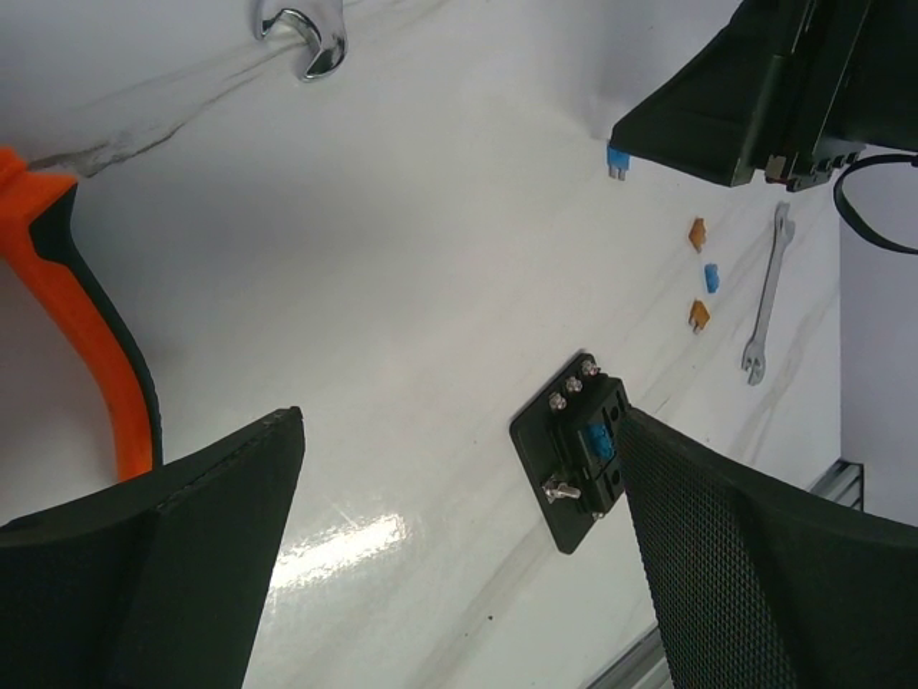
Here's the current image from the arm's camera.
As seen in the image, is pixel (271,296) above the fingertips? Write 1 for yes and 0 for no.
1
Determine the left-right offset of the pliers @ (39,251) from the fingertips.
left by 9.1 cm
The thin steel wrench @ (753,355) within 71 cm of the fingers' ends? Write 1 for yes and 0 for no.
1
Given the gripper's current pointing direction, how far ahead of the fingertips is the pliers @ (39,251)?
approximately 1.7 cm
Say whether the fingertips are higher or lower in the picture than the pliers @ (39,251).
lower
